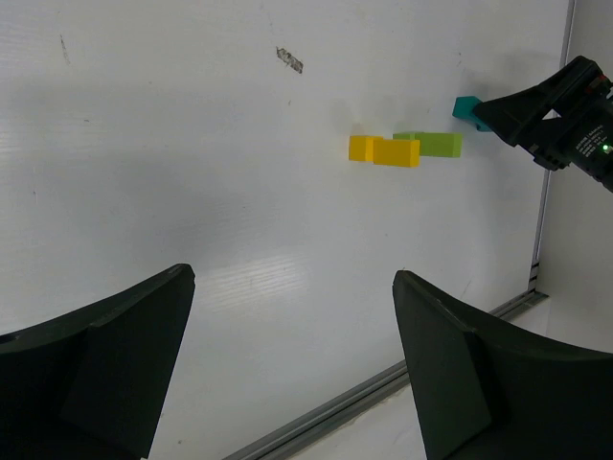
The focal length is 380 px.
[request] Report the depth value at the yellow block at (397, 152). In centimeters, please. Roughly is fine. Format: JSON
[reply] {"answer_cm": 36}
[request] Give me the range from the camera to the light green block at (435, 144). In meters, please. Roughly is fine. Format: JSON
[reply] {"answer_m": 0.40}
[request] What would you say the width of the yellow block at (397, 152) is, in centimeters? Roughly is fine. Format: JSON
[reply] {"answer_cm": 2}
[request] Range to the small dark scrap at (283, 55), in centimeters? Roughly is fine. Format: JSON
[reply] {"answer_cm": 33}
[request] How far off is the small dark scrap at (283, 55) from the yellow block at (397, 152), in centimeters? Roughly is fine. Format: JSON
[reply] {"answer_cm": 14}
